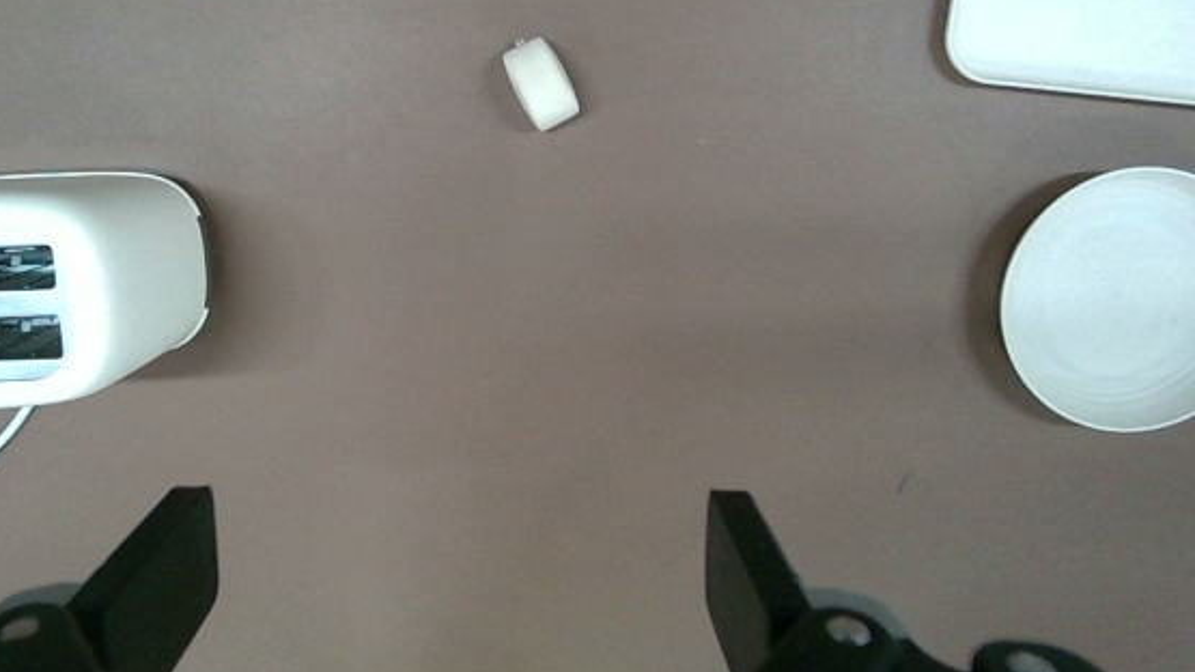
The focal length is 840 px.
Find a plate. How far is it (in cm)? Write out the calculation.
Position in the image: (1097, 306)
Opposite edges: (1098, 177), (1098, 427)
Apparent span = 427 − 177 = 250 px
Actual span ≈ 19.0 cm
Depth = focal length × actual span ÷ apparent span = 840 × 19.0 ÷ 250 = 63.8 cm
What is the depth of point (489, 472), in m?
0.656
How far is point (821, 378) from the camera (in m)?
0.645
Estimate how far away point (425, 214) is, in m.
0.633
